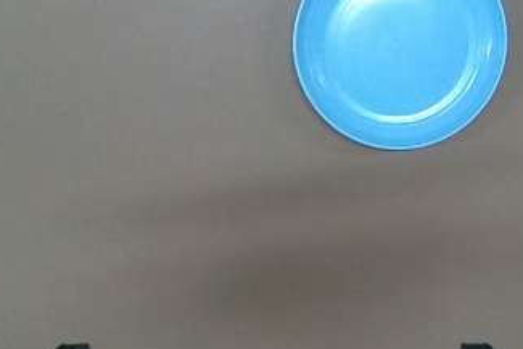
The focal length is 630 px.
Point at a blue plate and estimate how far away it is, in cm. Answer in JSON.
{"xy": [399, 26], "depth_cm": 58.5}
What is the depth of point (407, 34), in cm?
58.7
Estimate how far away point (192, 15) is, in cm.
58.7
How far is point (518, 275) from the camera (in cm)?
63.0
